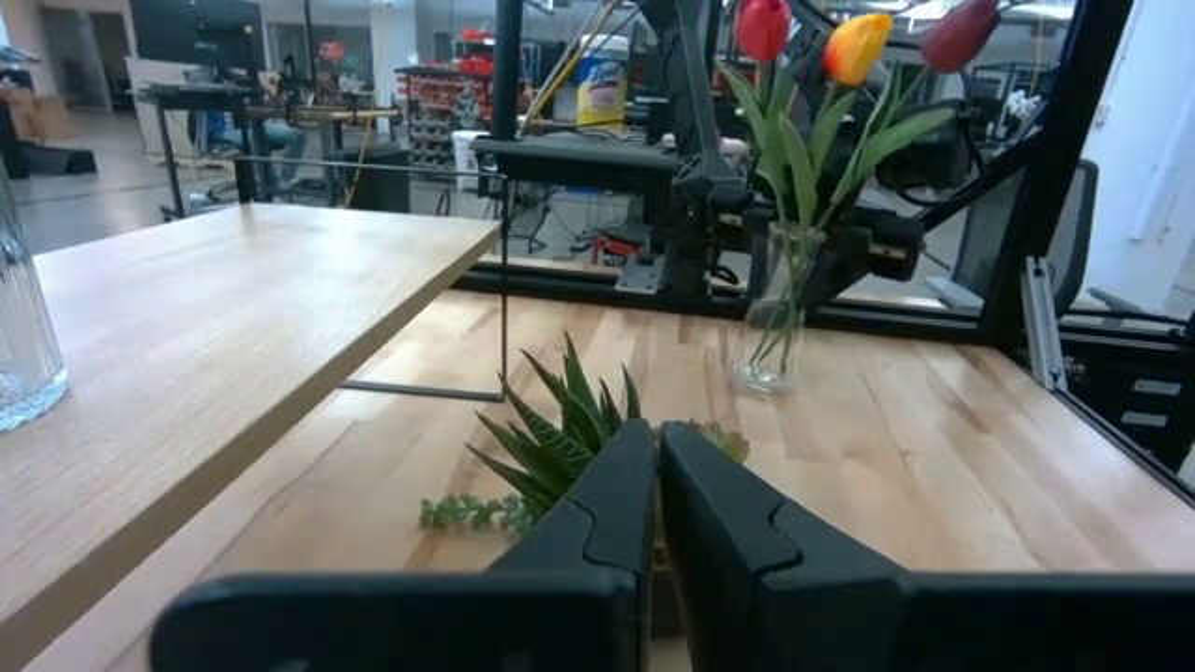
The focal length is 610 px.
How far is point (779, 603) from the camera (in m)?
0.054
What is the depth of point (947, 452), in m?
0.489
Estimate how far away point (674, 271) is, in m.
0.732
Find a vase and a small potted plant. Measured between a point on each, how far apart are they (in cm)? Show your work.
Vase: pixel (766, 357), depth ≈ 57.7 cm
Small potted plant: pixel (553, 450), depth ≈ 27.3 cm
Offset in the image plane ≈ 18.2 cm
Depth offset = 57.7 - 27.3 = 30.4 cm
Straight-line distance = sqrt(offset in the image plane^2 + depth offset^2) = sqrt(18.2^2 + 30.4^2) = 35.4 cm
